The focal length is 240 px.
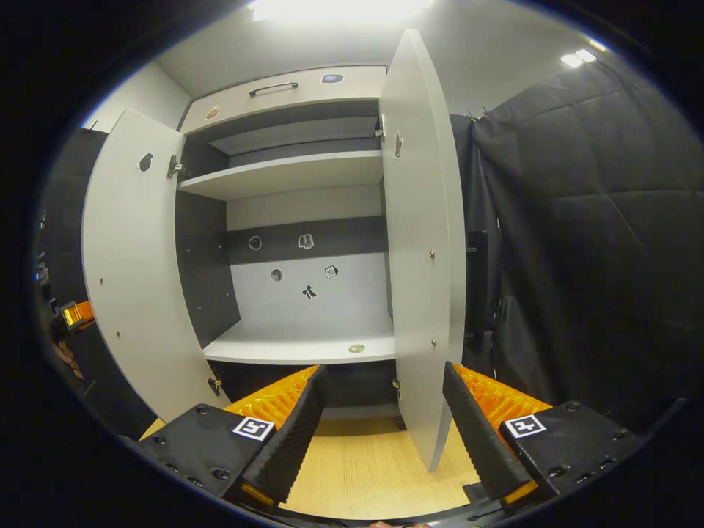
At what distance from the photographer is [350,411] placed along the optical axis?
496 millimetres

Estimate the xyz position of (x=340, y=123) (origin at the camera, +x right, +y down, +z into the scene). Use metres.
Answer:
(-0.043, -0.402, 0.505)

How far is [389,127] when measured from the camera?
0.320m

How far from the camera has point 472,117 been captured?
0.887 metres

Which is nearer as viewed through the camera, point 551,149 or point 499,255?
point 551,149

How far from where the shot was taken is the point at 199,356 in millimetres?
440

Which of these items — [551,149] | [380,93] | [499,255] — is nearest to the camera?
[380,93]

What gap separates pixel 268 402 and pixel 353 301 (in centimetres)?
60.7

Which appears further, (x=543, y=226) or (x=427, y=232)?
(x=543, y=226)

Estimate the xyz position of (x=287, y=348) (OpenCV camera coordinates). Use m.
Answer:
(-0.158, 0.222, 0.513)

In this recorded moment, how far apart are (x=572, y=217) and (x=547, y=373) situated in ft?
2.217

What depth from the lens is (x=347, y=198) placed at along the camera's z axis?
0.667 metres

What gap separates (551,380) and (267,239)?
1.177 m

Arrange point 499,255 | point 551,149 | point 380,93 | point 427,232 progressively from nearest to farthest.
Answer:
point 427,232, point 380,93, point 551,149, point 499,255

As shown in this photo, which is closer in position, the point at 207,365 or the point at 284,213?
the point at 207,365

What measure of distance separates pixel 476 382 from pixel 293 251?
2.110ft

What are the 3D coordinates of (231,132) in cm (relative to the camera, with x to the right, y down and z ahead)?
(-33.1, -38.6, 47.4)

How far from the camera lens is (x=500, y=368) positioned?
0.822 m

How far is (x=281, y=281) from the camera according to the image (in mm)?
699

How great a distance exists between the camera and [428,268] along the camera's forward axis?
0.220 m

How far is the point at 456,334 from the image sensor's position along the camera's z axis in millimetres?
176

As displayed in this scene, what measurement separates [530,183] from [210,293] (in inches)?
44.20

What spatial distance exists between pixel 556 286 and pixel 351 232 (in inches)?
28.52
